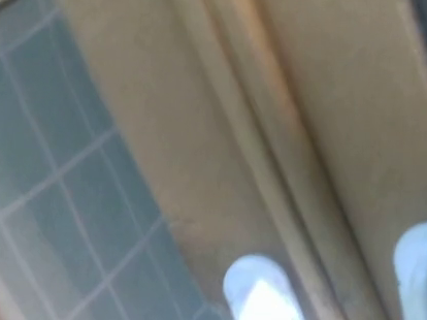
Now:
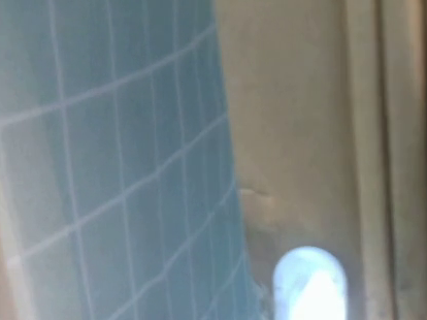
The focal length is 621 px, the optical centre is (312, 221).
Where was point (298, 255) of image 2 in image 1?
[238, 267]
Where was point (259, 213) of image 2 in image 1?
[192, 239]
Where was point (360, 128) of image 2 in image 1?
[245, 139]
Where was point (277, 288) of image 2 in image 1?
[231, 302]
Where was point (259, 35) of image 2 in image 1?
[134, 83]
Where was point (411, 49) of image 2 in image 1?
[260, 55]
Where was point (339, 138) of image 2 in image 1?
[233, 153]
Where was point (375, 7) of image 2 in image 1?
[217, 28]
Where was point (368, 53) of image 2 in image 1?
[226, 70]
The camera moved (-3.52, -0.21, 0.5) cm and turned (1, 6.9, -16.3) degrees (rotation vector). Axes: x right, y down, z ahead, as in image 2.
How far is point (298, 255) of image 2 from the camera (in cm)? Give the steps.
In image 1: (238, 267)
Lens distortion: small
Corrected for the turn = (238, 267) rotated by (-1, -6.9, 16.3) degrees = (150, 245)
Shift in x = 150 − 298 = -148 px
Pixels from centre = 150 − 312 = -162 px
Depth = (focal length × move right − pixels from centre × move ahead) ÷ shift = (621 × (-3.52) − (-162) × 0.5) ÷ (-148) = (-2185.92 − (-81)) ÷ (-148) = -2104.92 ÷ (-148) = 14.2 cm
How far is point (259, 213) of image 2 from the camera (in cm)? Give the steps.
In image 1: (192, 239)
Lens distortion: small
Corrected for the turn = (192, 239) rotated by (-1, -6.9, 16.3) degrees = (111, 204)
Shift in x = 111 − 259 = -148 px
Pixels from centre = 111 − 312 = -201 px
Depth = (focal length × move right − pixels from centre × move ahead) ÷ shift = (621 × (-3.52) − (-201) × 0.5) ÷ (-148) = (-2185.92 − (-100.5)) ÷ (-148) = -2085.42 ÷ (-148) = 14.1 cm
